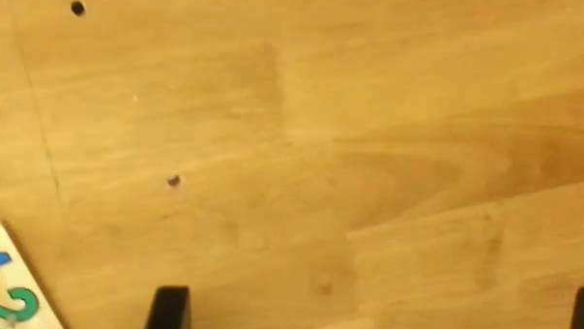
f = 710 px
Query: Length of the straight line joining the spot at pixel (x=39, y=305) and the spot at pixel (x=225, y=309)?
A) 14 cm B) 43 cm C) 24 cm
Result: A) 14 cm
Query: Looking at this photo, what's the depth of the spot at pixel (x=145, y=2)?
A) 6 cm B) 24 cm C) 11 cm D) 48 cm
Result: D) 48 cm
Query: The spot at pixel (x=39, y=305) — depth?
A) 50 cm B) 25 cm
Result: A) 50 cm
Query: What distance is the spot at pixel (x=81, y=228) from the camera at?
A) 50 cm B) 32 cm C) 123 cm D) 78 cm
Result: A) 50 cm
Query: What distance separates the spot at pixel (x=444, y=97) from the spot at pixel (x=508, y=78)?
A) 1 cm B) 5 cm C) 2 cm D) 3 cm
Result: B) 5 cm
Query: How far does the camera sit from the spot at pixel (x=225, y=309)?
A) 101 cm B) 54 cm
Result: B) 54 cm
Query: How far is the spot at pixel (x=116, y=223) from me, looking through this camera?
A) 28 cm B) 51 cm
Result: B) 51 cm
